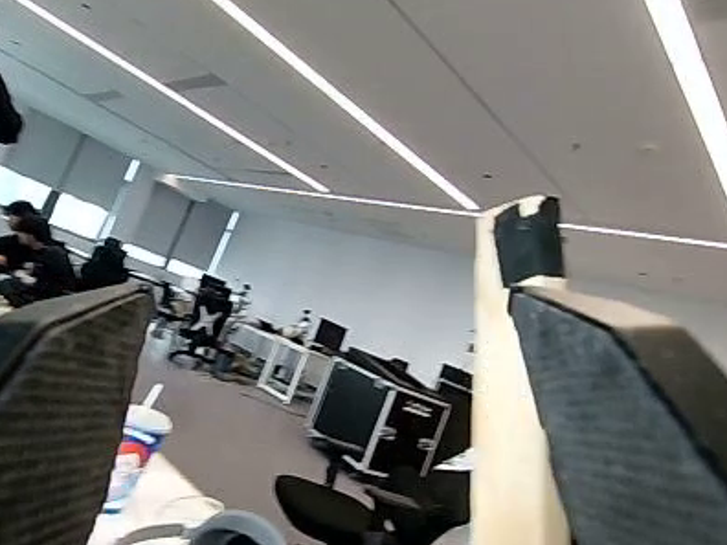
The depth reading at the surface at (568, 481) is 7.7 centimetres.
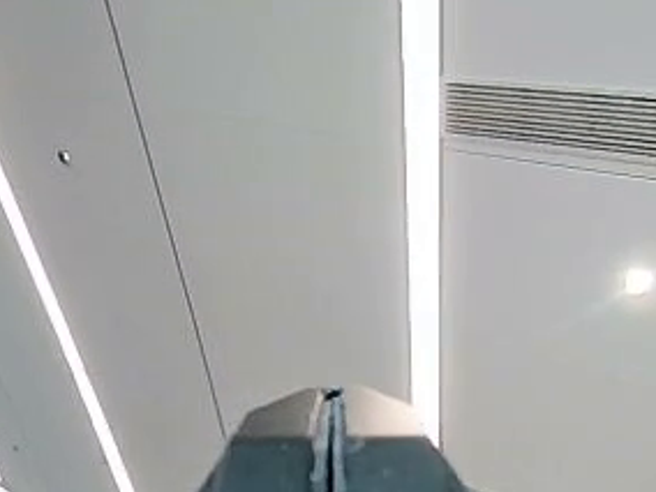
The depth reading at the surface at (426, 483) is 6.7 centimetres.
